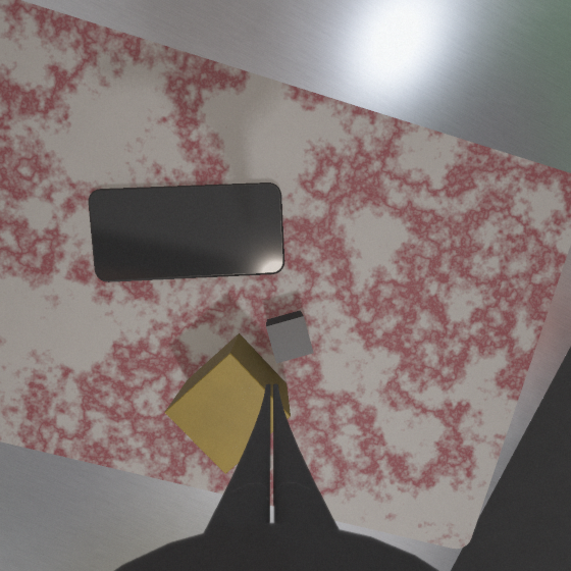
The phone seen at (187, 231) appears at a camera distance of 27cm.
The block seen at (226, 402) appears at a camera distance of 23cm.
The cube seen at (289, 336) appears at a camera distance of 26cm.
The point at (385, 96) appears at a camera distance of 27cm.
